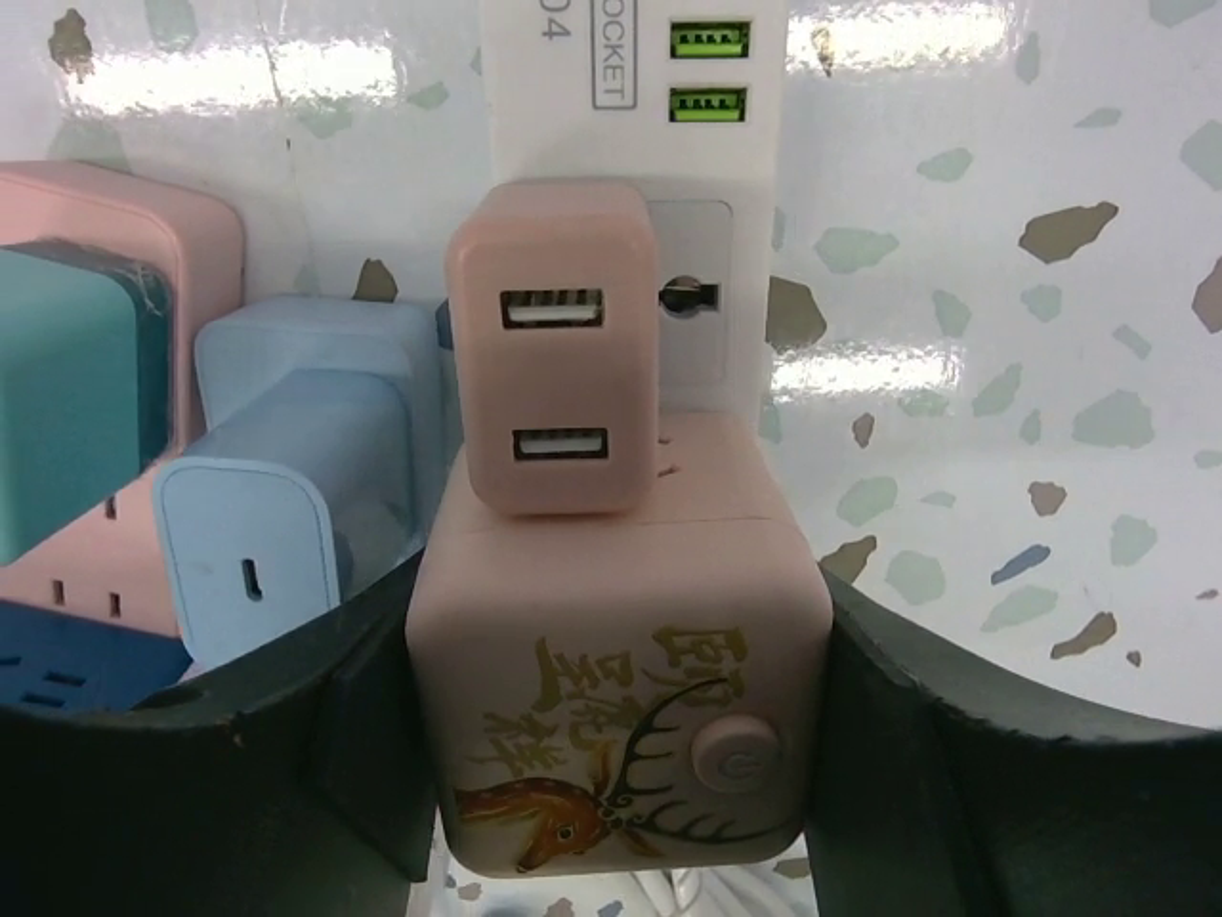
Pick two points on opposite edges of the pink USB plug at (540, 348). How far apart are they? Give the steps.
True size ≈ 2.5 cm
Edges: (455, 348), (657, 348)
Size in the image = 657 − 455 = 202 px
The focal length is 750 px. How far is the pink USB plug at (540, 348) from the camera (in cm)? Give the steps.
Distance from the camera = focal length × true size / size in the image = 750 × 2.5 / 202 = 9.3 cm
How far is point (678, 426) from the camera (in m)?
0.129
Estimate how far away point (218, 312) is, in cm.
15.5
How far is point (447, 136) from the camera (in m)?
0.152
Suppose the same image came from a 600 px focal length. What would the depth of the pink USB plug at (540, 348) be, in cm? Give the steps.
Distance from the camera = focal length × true size / size in the image = 600 × 2.5 / 202 = 7.4 cm
